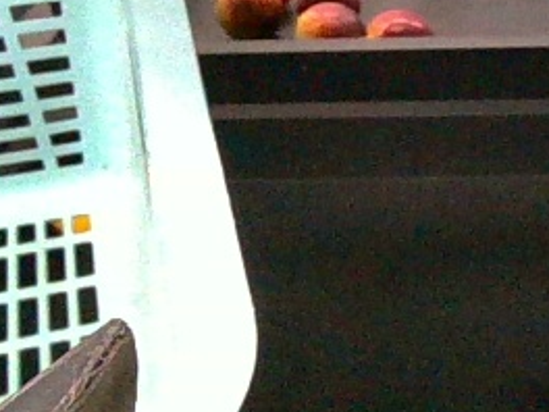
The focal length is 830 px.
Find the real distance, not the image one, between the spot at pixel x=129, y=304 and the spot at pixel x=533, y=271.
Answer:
0.379 m
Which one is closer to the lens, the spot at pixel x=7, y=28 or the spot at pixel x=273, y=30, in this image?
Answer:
the spot at pixel x=7, y=28
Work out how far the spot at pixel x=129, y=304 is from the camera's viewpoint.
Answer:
0.413 m
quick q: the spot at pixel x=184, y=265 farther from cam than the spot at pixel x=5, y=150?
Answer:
nope
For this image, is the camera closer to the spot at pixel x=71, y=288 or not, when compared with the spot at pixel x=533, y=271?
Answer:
yep
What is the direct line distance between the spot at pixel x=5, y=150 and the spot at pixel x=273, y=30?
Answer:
0.405 m
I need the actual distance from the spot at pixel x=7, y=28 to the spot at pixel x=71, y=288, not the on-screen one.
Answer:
0.125 m
